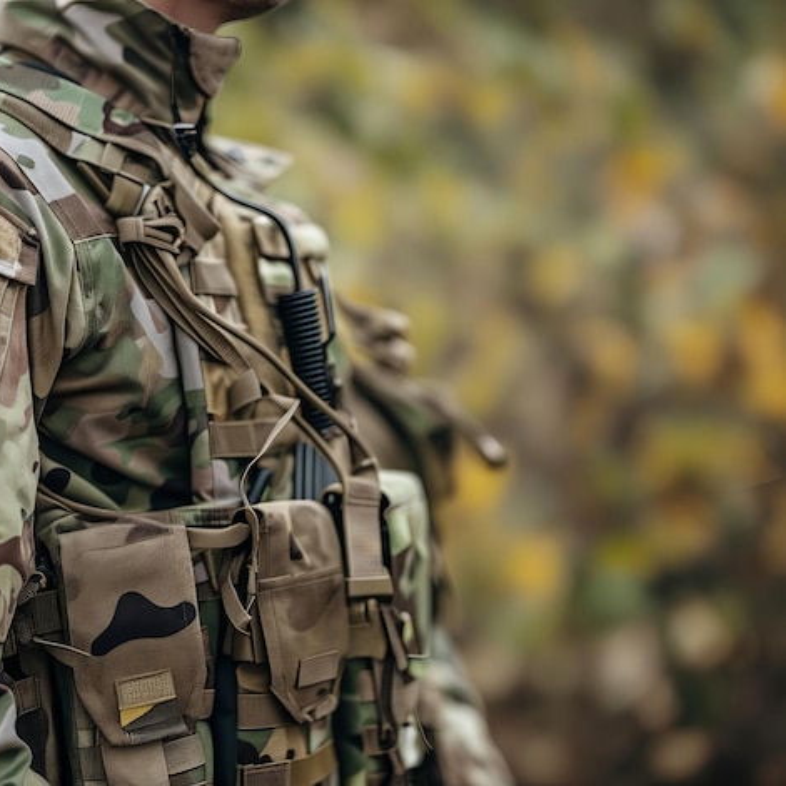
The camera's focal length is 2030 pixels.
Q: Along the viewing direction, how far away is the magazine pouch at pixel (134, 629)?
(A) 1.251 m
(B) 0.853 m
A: (A)
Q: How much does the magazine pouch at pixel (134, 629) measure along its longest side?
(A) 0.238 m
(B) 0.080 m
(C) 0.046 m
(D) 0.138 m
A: (D)
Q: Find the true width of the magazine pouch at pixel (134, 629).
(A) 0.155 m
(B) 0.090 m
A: (B)
